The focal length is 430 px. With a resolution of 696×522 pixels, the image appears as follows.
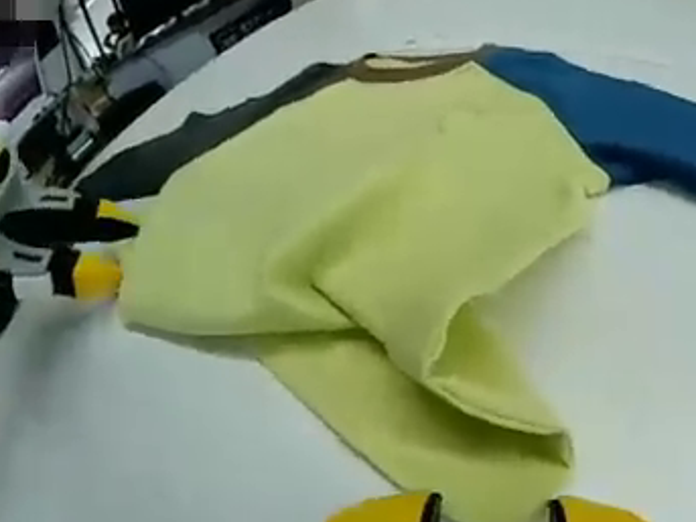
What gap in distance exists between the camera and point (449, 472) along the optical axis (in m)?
0.127

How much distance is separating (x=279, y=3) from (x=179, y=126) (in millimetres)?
2093

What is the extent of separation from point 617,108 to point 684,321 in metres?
0.166

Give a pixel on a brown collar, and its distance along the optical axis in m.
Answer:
(416, 63), 0.365 m

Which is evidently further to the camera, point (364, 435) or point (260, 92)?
point (260, 92)

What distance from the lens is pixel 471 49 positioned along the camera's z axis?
372 mm

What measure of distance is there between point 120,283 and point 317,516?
21.8cm

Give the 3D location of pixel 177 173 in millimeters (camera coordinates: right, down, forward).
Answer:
(-157, -78, 362)

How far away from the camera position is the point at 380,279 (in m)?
0.191

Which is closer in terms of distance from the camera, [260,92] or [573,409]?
[573,409]

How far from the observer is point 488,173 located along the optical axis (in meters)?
0.217

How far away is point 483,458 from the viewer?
126 mm

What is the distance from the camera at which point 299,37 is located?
624 millimetres

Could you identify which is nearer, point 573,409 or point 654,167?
point 573,409

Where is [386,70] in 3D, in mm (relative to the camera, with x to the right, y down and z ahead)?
(25, -174, 367)

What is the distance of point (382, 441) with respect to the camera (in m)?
0.144

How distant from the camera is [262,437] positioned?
0.549ft

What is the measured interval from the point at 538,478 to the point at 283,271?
0.457 ft
